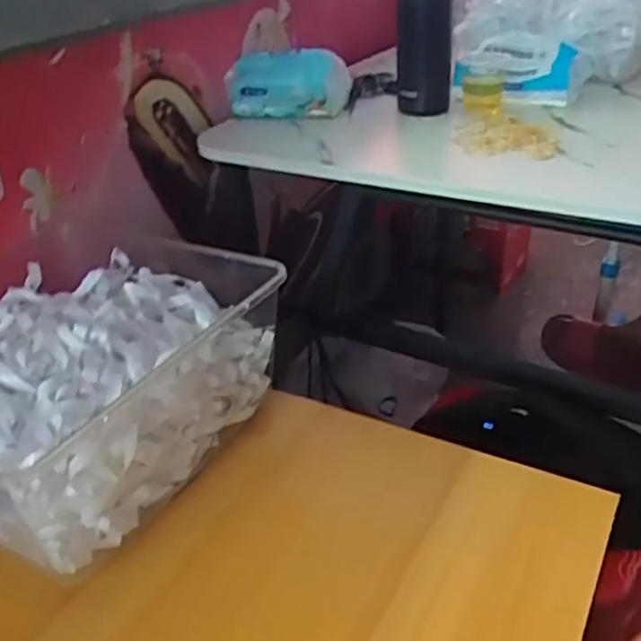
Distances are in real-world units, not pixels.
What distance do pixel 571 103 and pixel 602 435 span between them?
17.02 inches

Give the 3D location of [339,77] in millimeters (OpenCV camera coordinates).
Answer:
(24, -298, 820)

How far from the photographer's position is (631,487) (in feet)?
2.48

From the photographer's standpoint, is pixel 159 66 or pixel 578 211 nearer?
pixel 578 211

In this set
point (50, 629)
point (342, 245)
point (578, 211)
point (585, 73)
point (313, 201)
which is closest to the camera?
point (50, 629)

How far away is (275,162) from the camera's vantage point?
747 mm

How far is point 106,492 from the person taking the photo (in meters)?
0.47

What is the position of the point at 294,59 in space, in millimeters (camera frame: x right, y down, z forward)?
(-33, -322, 825)

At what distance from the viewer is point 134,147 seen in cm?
78.5

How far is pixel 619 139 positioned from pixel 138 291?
534mm

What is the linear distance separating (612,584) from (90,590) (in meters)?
0.44

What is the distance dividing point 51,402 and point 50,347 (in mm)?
53

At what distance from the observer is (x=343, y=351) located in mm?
1202

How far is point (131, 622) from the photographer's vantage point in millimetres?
514

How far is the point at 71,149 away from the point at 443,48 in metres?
0.43

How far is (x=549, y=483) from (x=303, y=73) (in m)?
0.55

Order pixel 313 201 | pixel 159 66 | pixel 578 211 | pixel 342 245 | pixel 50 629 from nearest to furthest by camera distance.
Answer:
1. pixel 50 629
2. pixel 578 211
3. pixel 159 66
4. pixel 313 201
5. pixel 342 245

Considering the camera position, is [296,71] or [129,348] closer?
[129,348]

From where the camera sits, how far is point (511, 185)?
2.549ft

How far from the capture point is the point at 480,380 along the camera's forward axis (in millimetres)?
796

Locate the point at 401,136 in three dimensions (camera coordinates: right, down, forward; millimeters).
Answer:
(100, -227, 823)

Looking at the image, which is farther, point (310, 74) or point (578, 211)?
point (310, 74)

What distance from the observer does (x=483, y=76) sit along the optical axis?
2.749ft
